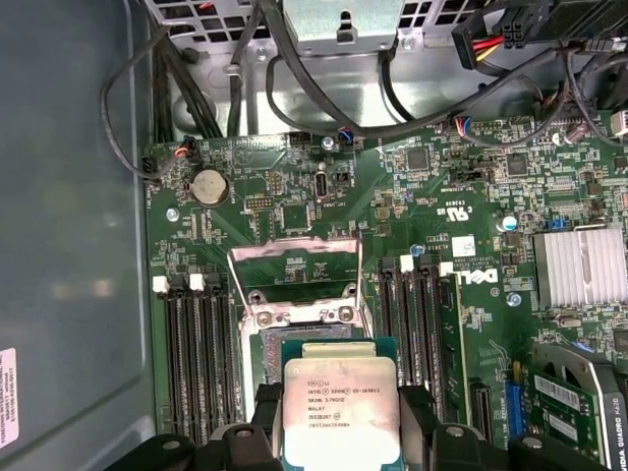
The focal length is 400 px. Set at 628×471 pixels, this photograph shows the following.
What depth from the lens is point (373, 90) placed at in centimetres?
25.3

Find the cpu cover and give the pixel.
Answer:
(294, 245)

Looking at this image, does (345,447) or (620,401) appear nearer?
(345,447)

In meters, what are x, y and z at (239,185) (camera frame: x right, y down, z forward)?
(-0.044, -0.029, 0.238)

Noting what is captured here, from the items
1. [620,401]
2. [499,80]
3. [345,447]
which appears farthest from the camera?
[499,80]

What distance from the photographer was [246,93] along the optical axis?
0.845ft

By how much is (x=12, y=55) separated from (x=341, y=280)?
17.8cm

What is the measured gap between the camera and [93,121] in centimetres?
19.5

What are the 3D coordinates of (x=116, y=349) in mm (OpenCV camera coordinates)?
(-99, 57, 199)

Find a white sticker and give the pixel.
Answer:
(1, 399)

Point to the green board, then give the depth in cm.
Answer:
[294, 211], 23.7 cm

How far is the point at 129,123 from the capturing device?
0.230 m

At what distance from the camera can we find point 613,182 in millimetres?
234

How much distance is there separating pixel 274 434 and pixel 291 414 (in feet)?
0.068

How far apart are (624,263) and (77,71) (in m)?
0.293

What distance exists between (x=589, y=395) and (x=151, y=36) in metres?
0.295

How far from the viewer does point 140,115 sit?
0.797 feet

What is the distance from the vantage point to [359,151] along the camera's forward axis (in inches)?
9.39

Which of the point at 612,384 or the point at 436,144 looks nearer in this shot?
the point at 612,384

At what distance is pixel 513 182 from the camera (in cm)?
23.5
